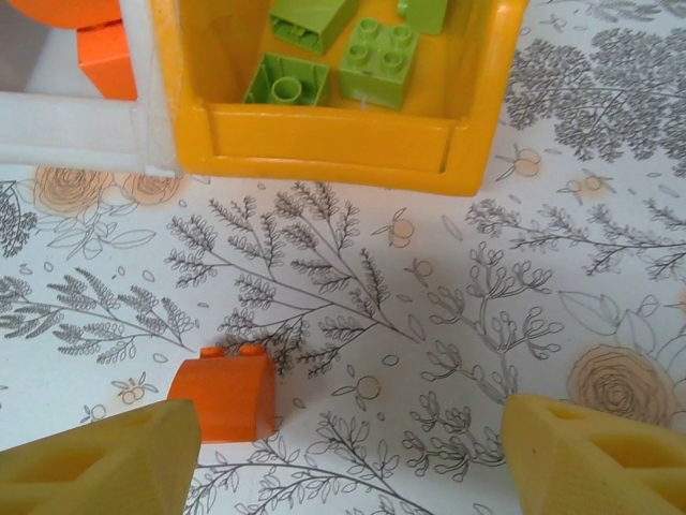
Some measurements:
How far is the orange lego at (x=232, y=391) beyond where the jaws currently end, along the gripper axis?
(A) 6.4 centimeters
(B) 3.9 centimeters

(B) 3.9 centimeters

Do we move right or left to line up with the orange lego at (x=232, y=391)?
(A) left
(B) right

(A) left

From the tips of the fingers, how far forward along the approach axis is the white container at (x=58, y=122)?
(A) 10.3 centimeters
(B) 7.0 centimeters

(A) 10.3 centimeters

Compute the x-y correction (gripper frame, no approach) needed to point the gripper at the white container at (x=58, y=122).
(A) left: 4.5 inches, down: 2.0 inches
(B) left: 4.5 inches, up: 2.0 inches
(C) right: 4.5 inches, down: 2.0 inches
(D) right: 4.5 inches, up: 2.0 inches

(B) left: 4.5 inches, up: 2.0 inches

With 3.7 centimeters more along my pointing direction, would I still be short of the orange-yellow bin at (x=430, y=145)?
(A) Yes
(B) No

(A) Yes

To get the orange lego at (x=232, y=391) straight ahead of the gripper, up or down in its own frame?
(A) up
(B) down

(B) down

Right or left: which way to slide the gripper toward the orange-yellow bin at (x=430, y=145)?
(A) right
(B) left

(A) right

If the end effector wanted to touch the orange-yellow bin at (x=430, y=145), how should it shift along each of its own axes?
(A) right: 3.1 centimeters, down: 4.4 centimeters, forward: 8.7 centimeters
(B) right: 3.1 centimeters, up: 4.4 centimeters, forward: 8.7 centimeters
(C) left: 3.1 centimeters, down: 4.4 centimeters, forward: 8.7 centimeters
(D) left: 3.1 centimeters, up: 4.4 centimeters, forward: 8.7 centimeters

(B) right: 3.1 centimeters, up: 4.4 centimeters, forward: 8.7 centimeters

